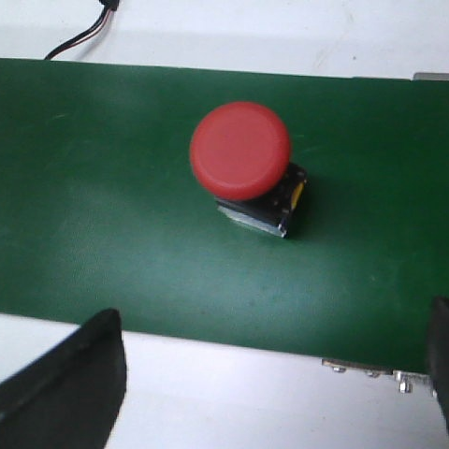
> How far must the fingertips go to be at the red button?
7.9cm in a straight line.
